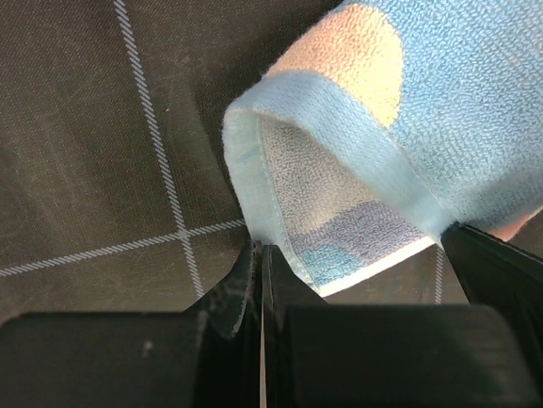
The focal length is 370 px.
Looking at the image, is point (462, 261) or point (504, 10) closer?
point (504, 10)

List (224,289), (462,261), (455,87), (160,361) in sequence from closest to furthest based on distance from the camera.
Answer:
(160,361)
(224,289)
(455,87)
(462,261)

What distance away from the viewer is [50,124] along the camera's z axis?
126 millimetres

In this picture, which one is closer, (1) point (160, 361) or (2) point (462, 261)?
(1) point (160, 361)

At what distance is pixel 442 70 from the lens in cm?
11.3

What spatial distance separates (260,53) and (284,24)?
12 millimetres

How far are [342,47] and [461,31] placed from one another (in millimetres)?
41

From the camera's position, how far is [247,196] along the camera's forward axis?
0.447ft

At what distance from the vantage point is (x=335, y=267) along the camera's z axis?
0.514 feet

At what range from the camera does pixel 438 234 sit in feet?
0.463

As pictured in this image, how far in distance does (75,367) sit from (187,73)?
0.372 feet

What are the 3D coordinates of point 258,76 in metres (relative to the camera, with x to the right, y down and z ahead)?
(-0.005, -0.045, 0.131)

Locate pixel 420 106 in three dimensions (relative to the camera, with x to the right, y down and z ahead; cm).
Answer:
(4.6, -3.0, 11.3)

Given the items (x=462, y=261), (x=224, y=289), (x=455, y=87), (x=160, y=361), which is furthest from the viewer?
(x=462, y=261)

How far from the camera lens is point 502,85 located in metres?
0.120

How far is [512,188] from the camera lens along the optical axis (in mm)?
134

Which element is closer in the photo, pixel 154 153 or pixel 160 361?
pixel 160 361

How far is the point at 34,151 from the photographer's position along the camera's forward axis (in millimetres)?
128

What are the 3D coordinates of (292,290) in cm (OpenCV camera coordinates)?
(0.5, 2.2, 9.5)

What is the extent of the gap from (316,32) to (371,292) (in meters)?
0.118

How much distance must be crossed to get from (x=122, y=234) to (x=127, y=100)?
5.1cm

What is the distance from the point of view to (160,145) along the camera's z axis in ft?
0.440

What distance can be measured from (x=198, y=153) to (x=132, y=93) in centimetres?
3.0
